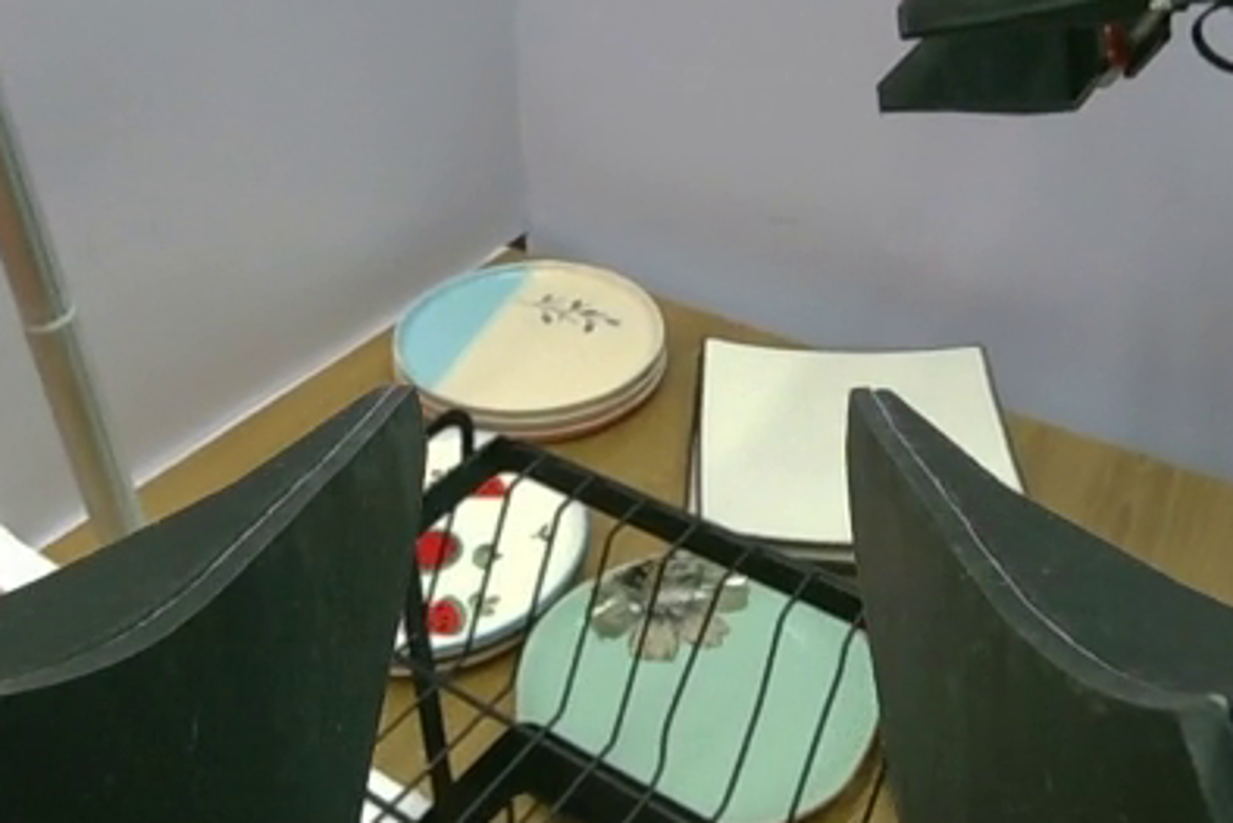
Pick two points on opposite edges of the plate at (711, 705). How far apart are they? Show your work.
True span ≈ 19.6 cm
Edges: (551, 608), (859, 762)
Span in pixels = √((859 - 551)² + (762 - 608)²) = 344 px
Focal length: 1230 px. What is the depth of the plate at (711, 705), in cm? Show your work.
Distance from the camera = focal length · true span / span in pixels = 1230 · 19.6 / 344 = 70.1 cm
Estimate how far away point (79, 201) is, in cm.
75.9
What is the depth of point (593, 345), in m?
0.94
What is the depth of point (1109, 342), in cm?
92.7
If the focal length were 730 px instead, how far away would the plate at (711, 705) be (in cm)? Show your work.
Distance from the camera = focal length · true span / span in pixels = 730 · 19.6 / 344 = 41.6 cm
